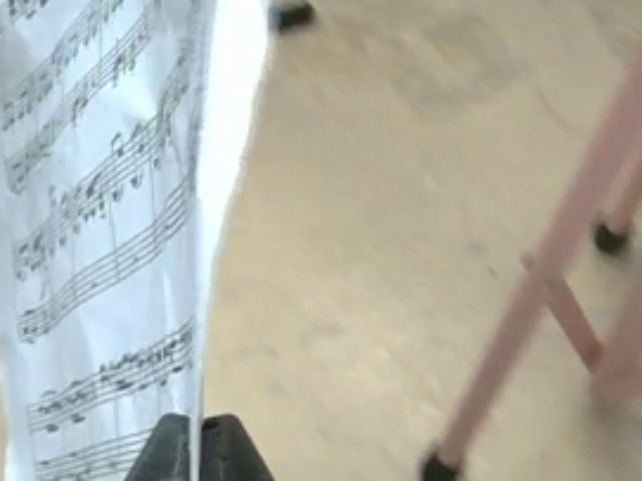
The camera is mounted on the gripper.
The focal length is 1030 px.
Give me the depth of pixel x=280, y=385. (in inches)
20.9 in
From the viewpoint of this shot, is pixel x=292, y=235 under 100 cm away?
yep
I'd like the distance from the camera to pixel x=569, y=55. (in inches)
25.9 in
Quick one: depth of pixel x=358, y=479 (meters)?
0.497 m
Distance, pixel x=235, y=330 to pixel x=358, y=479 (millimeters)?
109 mm
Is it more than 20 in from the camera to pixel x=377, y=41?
yep
